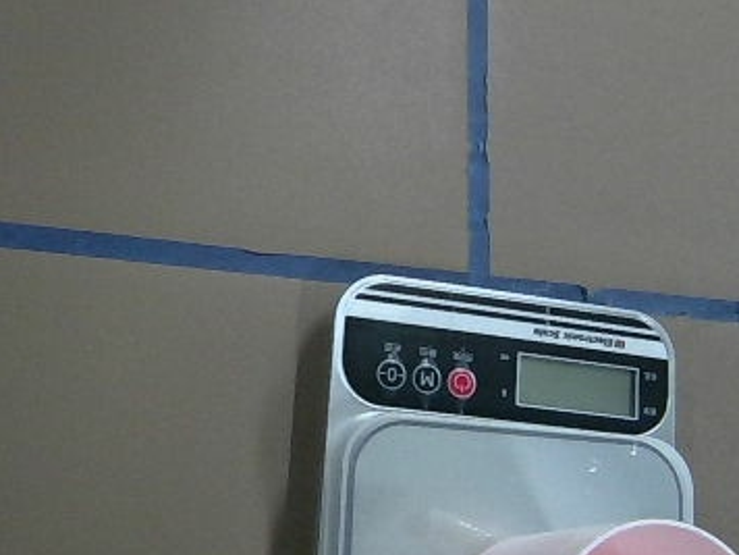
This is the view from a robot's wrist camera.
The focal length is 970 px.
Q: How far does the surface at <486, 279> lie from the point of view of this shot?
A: 42.0 centimeters.
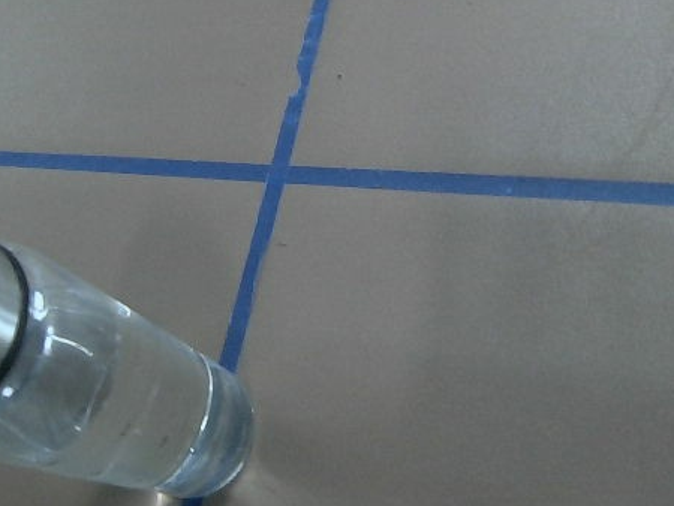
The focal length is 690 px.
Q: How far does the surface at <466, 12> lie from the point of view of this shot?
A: 36.0 centimeters.
